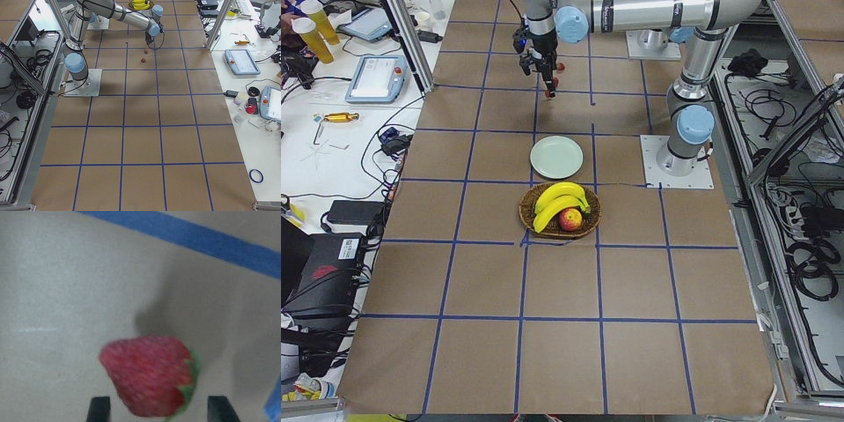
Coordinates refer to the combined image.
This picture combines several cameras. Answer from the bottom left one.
- To get the tool pointing straight at the strawberry at (150, 375), which way do I go and by how much?
- left 0.4 cm / up 2.4 cm
